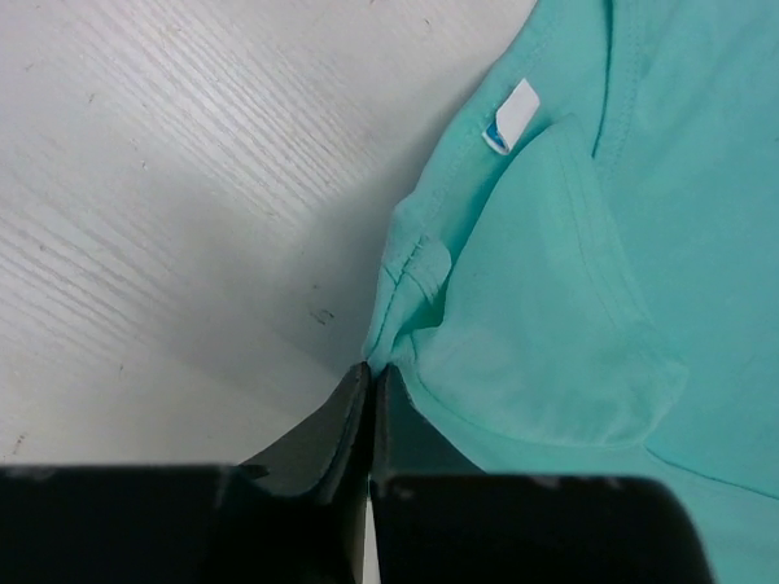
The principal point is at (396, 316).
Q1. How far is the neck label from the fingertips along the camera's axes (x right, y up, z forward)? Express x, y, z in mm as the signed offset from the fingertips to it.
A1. 51, 99, 59

